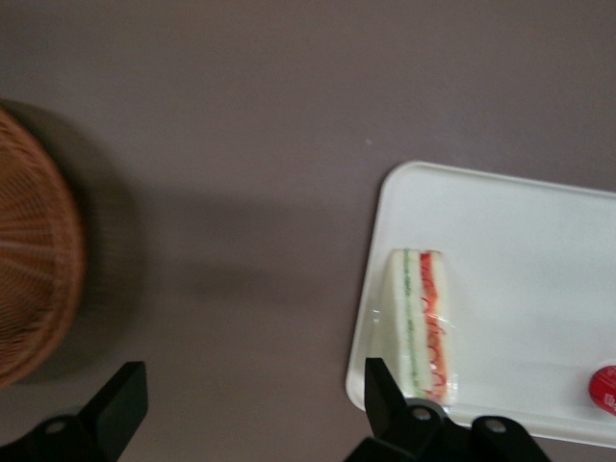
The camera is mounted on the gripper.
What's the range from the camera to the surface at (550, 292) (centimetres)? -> 38 cm
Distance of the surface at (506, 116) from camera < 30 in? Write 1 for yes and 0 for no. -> 1
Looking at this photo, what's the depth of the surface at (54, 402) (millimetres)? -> 409 mm
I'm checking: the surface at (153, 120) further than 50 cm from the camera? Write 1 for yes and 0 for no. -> 0
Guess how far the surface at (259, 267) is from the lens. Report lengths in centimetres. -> 38 cm
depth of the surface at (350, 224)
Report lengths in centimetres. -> 38 cm
